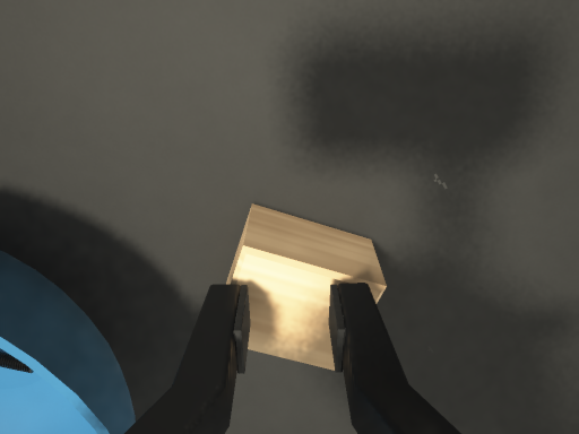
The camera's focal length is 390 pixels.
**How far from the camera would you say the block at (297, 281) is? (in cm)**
10.1cm.

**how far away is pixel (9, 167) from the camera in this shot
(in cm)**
11.5cm.

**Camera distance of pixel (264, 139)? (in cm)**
11.0cm.

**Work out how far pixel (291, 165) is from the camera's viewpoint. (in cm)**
11.3cm.

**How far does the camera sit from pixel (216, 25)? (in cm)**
9.6cm.

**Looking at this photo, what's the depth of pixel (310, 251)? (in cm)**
10.5cm.

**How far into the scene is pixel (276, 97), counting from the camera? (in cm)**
10.4cm.

